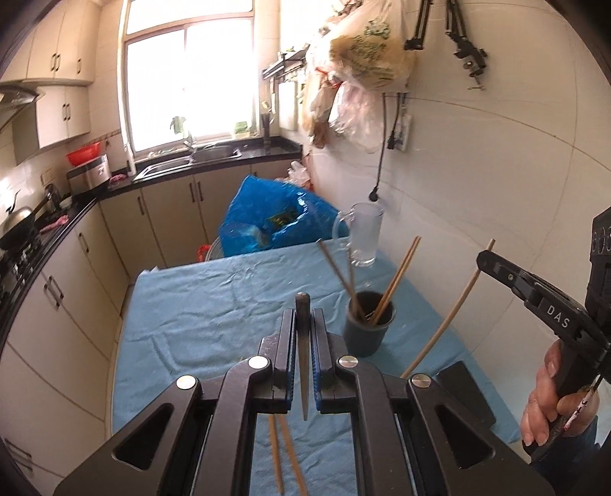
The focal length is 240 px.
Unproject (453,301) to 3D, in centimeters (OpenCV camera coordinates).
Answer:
(41.2, 12.7, 53.8)

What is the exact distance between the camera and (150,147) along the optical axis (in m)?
1.550

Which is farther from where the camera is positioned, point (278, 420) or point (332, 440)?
point (278, 420)

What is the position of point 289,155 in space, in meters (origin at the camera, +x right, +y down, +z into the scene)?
(-0.088, -0.650, 1.424)

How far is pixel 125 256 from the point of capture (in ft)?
4.509

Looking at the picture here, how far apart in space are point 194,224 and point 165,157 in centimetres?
71.7

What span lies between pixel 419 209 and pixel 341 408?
66.2 cm

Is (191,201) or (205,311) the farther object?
(191,201)

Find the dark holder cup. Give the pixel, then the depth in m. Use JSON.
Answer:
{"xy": [367, 328], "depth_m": 0.339}

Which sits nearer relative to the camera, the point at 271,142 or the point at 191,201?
the point at 191,201

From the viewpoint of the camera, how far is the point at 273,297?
0.515m

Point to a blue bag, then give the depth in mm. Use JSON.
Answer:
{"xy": [275, 218], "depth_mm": 921}

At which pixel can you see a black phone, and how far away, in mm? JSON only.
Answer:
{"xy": [464, 397], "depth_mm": 285}

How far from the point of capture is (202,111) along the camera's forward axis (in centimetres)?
155.3

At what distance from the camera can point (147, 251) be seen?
4.683 ft

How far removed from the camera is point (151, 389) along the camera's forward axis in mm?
304

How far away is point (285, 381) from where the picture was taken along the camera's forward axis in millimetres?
73

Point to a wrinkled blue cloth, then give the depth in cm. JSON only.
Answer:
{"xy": [214, 305], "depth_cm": 48.7}

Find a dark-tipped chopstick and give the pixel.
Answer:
[304,366]

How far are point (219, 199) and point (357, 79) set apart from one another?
1.179m

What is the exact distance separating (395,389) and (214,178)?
150.0 centimetres

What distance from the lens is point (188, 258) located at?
1.581 metres

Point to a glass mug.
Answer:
(365, 239)
